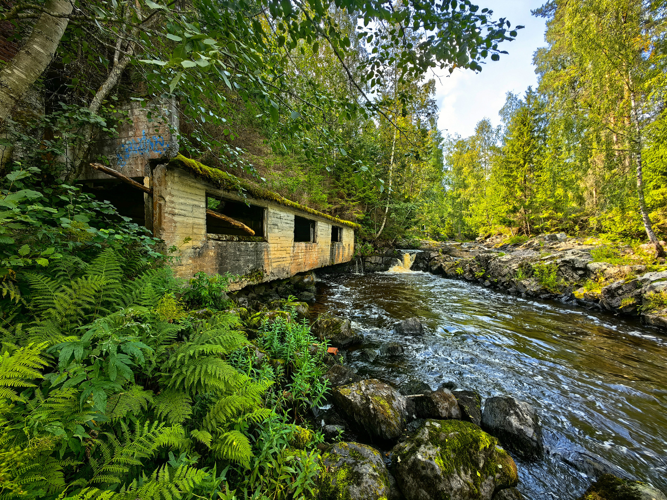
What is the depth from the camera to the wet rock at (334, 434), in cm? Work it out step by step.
Edges: (321, 429), (344, 429)
True size across the line of sight ≈ 26.2 cm
Size in pixels = 344 - 321 = 23 px
Focal length ≈ 230 px
Distance from the camera = focal length * true size / size in pixels = 230 * 26.2 / 23 = 262.0 cm
